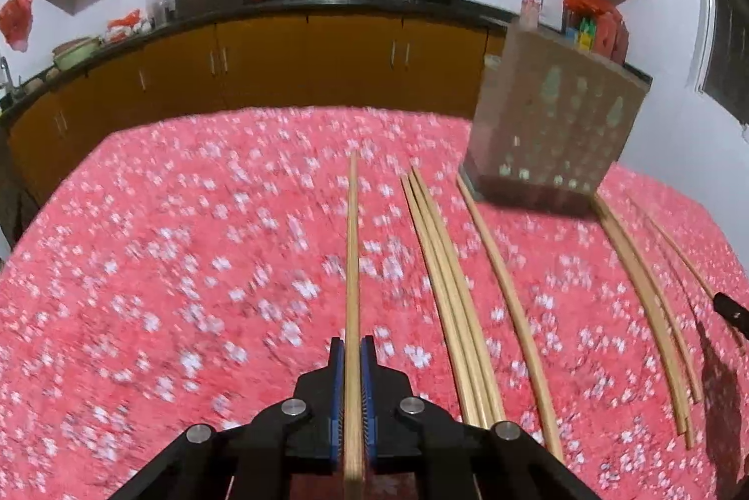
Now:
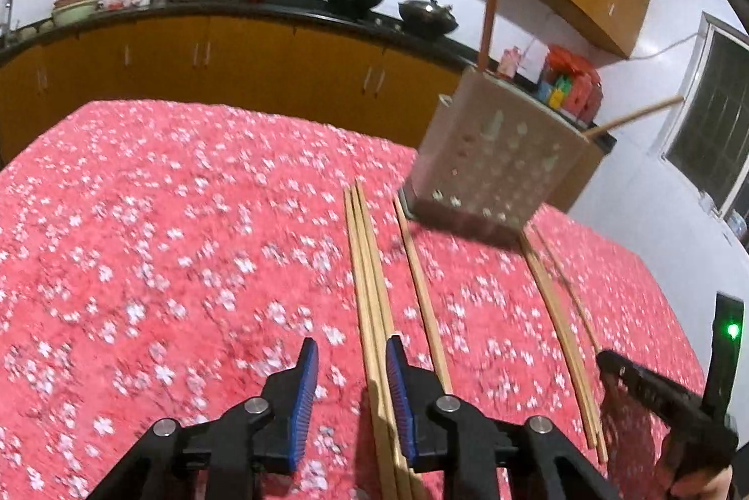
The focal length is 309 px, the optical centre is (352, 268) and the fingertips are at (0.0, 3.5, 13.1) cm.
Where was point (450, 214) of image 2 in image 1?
[520, 189]
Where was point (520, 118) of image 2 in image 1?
[578, 73]
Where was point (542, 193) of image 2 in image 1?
[611, 151]
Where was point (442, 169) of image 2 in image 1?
[504, 140]
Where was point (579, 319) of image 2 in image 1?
[661, 288]
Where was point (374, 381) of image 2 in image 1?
[468, 402]
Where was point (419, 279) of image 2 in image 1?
[501, 271]
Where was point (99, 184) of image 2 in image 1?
[131, 221]
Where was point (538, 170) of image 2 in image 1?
[603, 127]
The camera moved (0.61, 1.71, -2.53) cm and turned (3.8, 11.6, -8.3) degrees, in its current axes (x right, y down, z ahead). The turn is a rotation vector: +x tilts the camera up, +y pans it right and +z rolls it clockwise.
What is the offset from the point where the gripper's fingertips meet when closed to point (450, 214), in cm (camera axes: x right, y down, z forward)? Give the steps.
Same point in image 1: (520, 189)
Lens distortion: too large to triangulate
Depth by eye ≈ 26.9 cm
Right of the camera ≈ 8.9 cm
Down from the camera ≈ -4.9 cm
Offset = (right, down, depth) − fingertips = (8.9, -4.9, 26.9) − (0.0, 3.5, 13.1) = (8.9, -8.4, 13.8) cm
If I closed now, would that point be between the fingertips? no
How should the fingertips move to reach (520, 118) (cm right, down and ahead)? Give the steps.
Same point in image 1: (578, 73)
Lens distortion: too large to triangulate
Depth by eye ≈ 19.2 cm
Right of the camera ≈ 12.9 cm
Down from the camera ≈ -11.5 cm
Offset = (right, down, depth) − fingertips = (12.9, -11.5, 19.2) − (0.0, 3.5, 13.1) = (12.9, -15.0, 6.1) cm
If I closed now, would that point be between the fingertips? no
